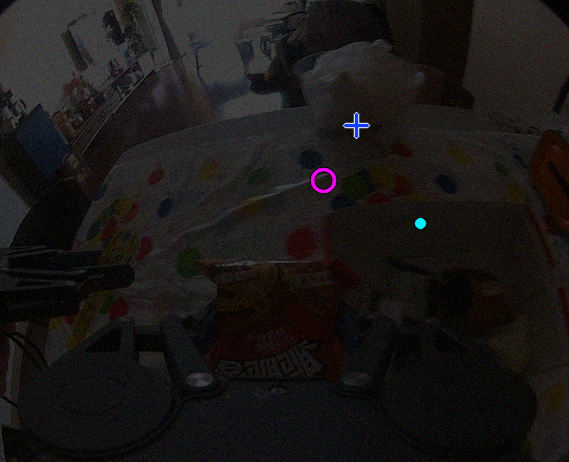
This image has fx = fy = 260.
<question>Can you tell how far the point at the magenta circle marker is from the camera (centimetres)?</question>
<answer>Approximately 43.5 centimetres</answer>
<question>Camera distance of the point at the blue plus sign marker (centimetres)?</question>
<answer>Approximately 43.5 centimetres</answer>
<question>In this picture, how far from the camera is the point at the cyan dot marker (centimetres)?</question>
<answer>Approximately 27.5 centimetres</answer>
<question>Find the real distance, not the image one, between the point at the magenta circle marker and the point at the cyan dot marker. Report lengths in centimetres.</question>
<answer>Approximately 20.1 centimetres</answer>
